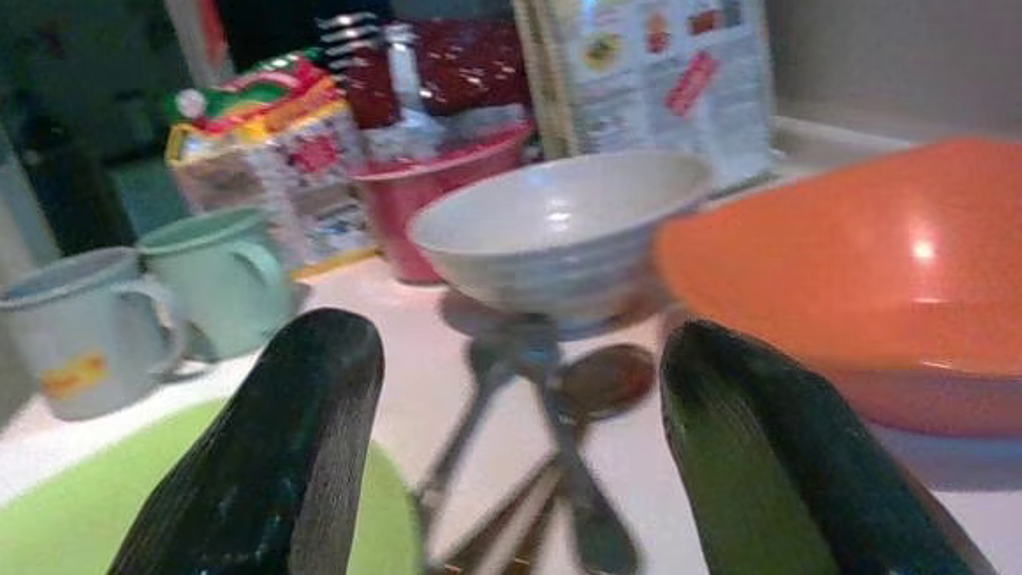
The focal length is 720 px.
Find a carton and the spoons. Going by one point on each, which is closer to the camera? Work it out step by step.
Carton: pixel (644, 23), depth ~ 44.5 cm
Spoons: pixel (572, 459), depth ~ 26.1 cm
Depths: 26.1 < 44.5
Closer to the camera: spoons
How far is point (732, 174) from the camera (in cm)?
48.4
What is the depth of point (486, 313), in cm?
37.7
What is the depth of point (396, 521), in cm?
23.5
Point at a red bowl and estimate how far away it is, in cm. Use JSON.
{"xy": [424, 189], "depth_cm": 44.3}
